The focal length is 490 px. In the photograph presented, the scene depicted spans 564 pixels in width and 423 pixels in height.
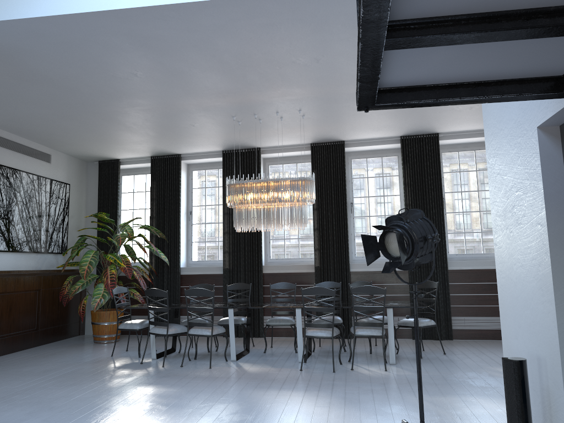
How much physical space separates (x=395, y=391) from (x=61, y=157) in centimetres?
702

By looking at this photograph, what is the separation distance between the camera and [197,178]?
9.46 meters

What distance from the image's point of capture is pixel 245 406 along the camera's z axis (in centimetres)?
426

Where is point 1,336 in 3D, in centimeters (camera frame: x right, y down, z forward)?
(-410, 211, 712)

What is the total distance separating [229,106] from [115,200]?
3988 millimetres

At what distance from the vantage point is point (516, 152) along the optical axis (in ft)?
9.53

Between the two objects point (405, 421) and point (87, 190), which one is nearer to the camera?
point (405, 421)

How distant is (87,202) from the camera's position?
9.56 meters

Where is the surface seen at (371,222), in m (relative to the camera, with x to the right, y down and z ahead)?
(1.57, 0.54, 8.54)

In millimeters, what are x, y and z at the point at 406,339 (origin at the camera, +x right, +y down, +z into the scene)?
(1991, 2347, 7789)

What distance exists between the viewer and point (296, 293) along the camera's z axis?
832 centimetres

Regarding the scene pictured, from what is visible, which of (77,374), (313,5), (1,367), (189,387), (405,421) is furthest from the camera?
(1,367)

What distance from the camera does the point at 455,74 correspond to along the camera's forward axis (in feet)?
6.71

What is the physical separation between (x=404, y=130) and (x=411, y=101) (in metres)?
5.90

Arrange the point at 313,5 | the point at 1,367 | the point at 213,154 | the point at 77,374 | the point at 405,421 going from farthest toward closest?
the point at 213,154
the point at 1,367
the point at 77,374
the point at 313,5
the point at 405,421

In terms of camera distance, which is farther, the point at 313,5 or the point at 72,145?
the point at 72,145

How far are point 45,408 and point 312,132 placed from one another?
5.22m

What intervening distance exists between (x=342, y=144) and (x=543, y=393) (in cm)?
611

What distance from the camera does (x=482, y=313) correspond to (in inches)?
298

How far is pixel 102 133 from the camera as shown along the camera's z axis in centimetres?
760

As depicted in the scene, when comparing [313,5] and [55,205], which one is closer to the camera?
[313,5]

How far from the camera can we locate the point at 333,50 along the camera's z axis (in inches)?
191

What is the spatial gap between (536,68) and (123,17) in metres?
3.33
